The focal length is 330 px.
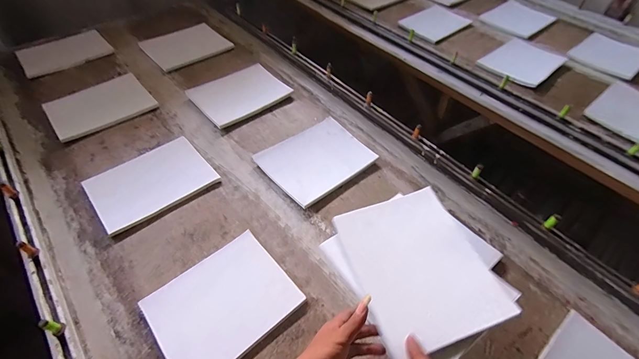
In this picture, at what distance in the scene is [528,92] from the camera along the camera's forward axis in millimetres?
1014

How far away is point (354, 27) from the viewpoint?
1307mm

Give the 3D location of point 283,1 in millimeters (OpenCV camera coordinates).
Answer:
(-161, -791, 1455)

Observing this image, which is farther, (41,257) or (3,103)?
(3,103)

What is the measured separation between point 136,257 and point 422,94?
109.2 centimetres

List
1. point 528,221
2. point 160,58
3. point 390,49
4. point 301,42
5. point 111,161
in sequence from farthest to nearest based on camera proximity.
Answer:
point 301,42
point 390,49
point 160,58
point 111,161
point 528,221

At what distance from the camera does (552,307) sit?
641mm

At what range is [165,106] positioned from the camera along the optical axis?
3.188 feet

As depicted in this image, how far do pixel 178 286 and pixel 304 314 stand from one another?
0.25 meters

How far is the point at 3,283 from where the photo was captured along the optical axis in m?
1.04

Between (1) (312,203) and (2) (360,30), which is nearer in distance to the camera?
(1) (312,203)

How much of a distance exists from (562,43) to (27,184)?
170.1cm

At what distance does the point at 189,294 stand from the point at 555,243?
775 millimetres

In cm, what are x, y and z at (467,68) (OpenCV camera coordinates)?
(50.2, -37.5, 110.9)

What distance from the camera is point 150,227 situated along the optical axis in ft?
2.40

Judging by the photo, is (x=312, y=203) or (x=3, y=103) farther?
(x=3, y=103)

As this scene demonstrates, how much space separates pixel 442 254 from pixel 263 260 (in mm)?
351

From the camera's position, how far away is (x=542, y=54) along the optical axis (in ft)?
3.79

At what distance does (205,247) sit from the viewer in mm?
719

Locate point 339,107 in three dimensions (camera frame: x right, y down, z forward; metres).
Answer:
(0.060, -0.223, 1.007)

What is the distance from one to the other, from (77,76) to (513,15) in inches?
62.58

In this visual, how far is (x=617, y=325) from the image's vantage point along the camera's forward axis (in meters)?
0.62

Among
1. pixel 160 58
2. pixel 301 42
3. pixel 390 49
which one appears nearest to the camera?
pixel 160 58
